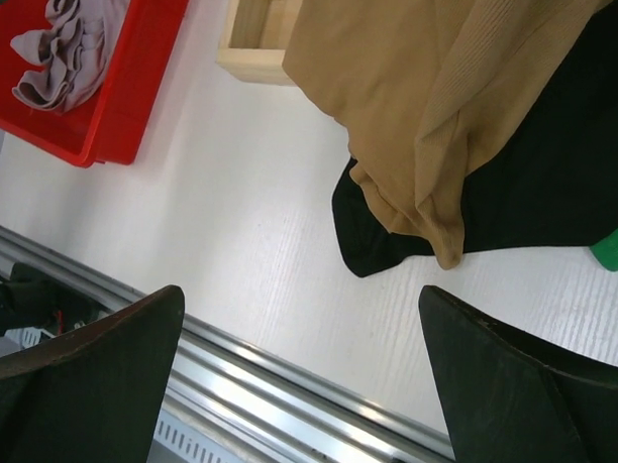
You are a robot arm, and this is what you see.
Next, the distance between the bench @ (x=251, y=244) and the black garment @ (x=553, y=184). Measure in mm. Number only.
290
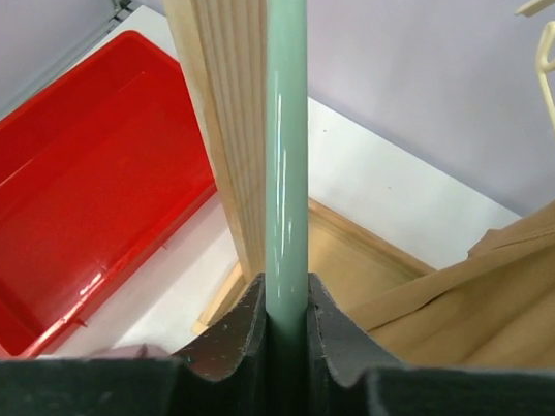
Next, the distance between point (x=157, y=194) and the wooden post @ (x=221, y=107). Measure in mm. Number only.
458
